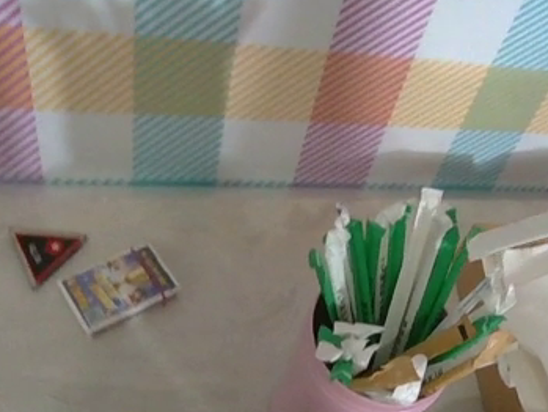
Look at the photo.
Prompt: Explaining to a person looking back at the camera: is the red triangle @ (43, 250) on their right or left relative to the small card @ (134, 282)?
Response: Right.

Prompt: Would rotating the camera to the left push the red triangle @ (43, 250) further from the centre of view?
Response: No.

